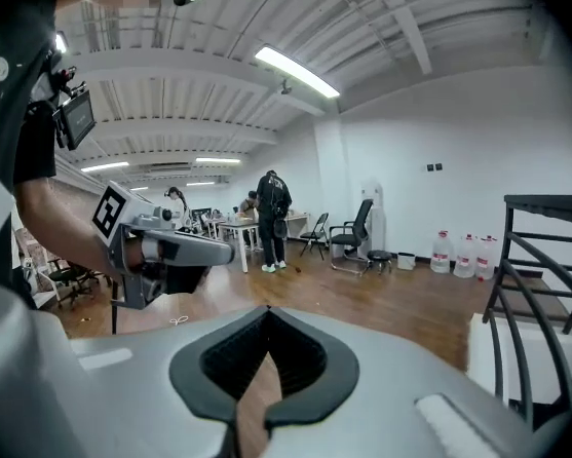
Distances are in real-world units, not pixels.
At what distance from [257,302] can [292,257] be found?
1401 millimetres

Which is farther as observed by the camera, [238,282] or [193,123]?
[193,123]

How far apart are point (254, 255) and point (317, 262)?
4.426ft

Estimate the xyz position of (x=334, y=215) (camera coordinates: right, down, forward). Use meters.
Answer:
(0.859, -0.248, 2.752)

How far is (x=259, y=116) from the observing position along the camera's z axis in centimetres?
291.7

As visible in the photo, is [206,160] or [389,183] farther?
[206,160]

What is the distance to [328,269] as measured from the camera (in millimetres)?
2111

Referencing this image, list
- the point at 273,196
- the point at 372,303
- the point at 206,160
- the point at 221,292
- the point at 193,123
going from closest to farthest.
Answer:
the point at 372,303 → the point at 221,292 → the point at 273,196 → the point at 193,123 → the point at 206,160

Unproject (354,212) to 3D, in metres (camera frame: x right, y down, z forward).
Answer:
(1.181, -0.293, 2.602)

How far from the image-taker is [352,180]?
2.51m

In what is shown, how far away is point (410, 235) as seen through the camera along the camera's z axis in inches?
77.42

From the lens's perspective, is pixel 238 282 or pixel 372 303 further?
pixel 238 282

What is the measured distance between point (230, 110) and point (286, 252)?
9.960ft

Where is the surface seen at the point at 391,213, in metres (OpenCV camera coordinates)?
(1.579, -0.244, 2.133)

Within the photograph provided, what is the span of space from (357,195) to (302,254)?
1418 millimetres

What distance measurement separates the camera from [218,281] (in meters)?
1.97

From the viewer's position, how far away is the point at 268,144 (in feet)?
13.34

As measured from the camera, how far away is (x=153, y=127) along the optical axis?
2055 mm

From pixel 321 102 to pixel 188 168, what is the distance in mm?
4097

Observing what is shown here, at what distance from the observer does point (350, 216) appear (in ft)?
8.51

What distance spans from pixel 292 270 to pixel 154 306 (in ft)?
5.95

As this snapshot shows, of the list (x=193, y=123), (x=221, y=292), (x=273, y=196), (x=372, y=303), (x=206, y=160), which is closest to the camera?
(x=372, y=303)

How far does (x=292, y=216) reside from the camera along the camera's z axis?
3.28 metres
